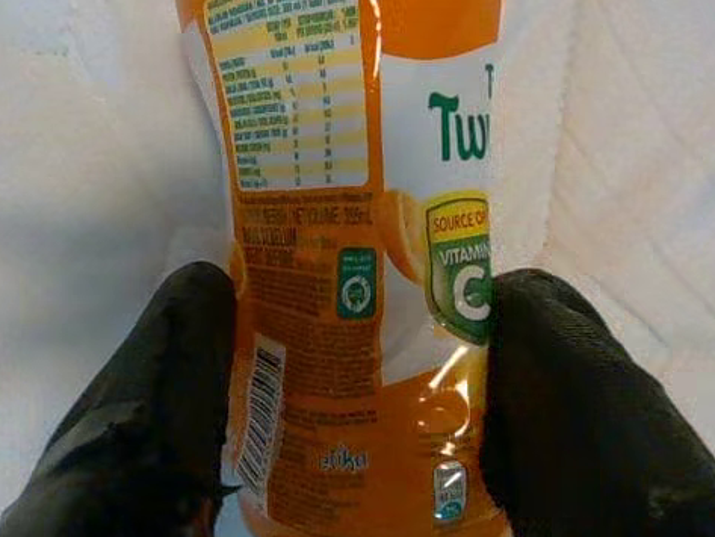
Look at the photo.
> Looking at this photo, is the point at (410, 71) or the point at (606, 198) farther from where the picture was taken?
point at (606, 198)
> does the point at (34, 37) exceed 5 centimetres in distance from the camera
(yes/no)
Yes.
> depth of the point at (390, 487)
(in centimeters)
8.7
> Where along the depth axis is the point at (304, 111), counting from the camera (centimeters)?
8.2
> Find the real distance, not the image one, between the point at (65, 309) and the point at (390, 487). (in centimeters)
6.1
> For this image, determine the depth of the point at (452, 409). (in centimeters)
8.6
